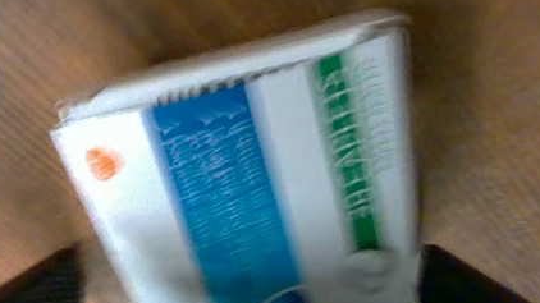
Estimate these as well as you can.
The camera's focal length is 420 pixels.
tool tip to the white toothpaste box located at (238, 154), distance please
4.9 centimetres

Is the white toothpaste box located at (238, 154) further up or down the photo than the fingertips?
up

